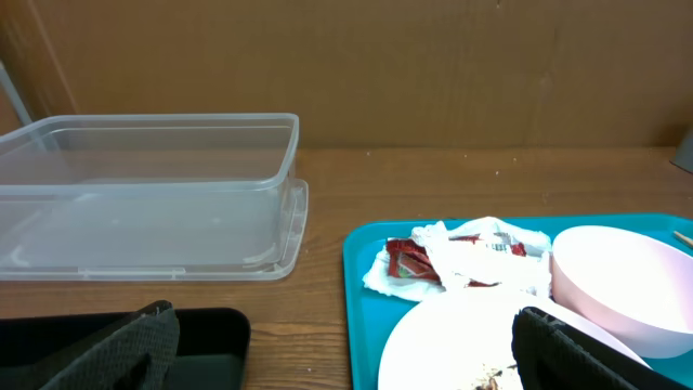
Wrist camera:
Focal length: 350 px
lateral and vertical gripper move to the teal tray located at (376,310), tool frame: right 2.5 cm; down 14.9 cm
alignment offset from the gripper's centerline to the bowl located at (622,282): right 25.2 cm; down 13.9 cm
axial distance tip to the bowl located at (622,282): 18.2 cm
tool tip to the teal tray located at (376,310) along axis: 15.8 cm
